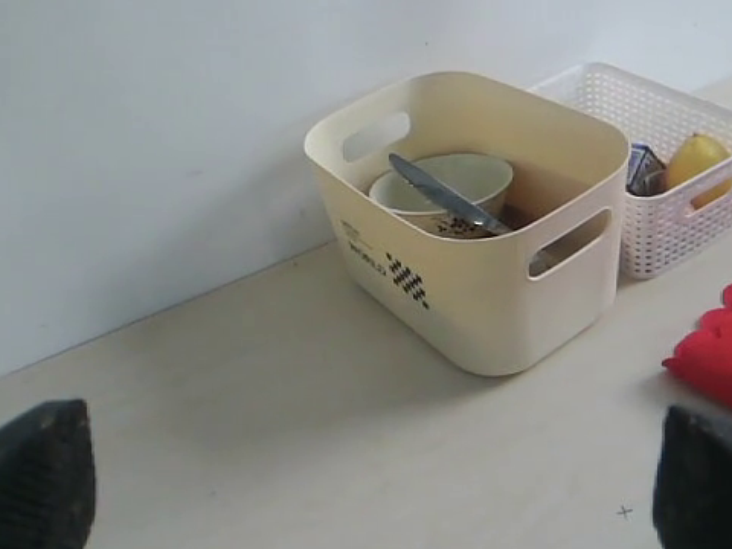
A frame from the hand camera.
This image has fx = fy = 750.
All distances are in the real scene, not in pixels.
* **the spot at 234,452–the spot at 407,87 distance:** 14 in
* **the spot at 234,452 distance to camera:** 22 in
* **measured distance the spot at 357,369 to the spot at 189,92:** 10 in
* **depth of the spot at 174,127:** 25 in
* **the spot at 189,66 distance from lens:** 24 in
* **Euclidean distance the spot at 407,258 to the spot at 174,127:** 9 in
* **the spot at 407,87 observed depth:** 27 in
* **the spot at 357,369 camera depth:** 24 in
